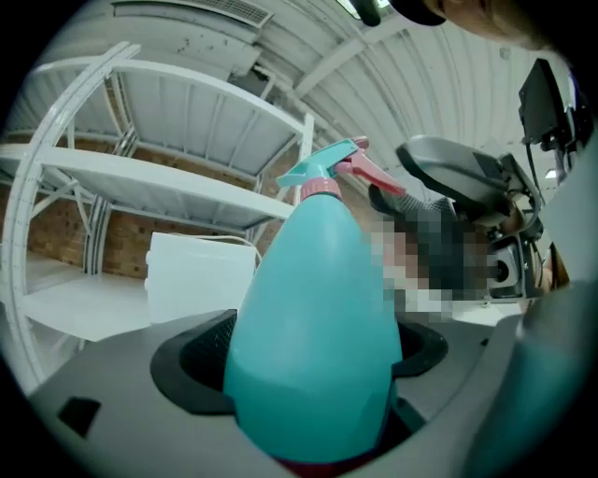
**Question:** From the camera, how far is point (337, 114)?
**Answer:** 1311 millimetres, roughly.

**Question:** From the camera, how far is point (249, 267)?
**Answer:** 422 millimetres, roughly.

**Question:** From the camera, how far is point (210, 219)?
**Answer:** 784 millimetres, roughly.

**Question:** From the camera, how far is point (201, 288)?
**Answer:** 326 millimetres, roughly.

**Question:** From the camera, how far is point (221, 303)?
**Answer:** 357 millimetres, roughly.

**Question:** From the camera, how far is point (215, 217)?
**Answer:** 690 millimetres, roughly.

